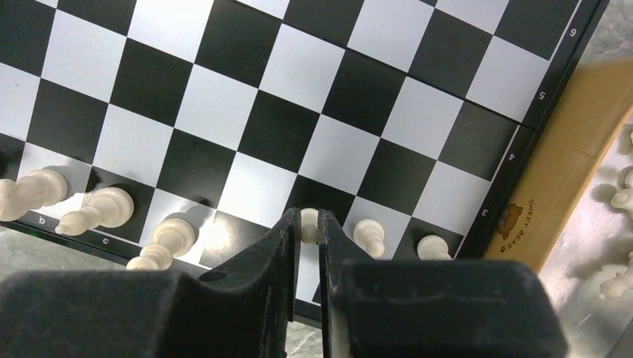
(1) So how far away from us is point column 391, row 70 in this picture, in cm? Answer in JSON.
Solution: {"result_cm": 15.5}
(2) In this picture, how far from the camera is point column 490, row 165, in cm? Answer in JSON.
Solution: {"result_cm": 16.6}
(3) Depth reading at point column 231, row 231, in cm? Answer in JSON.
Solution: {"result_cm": 16.6}
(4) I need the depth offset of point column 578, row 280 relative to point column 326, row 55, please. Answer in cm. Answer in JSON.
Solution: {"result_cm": 4.4}
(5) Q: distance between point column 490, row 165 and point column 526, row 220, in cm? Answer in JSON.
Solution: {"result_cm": 3.2}
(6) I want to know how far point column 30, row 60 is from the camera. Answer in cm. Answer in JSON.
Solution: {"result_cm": 14.7}
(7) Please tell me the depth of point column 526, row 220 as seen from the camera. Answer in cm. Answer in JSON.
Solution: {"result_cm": 15.7}
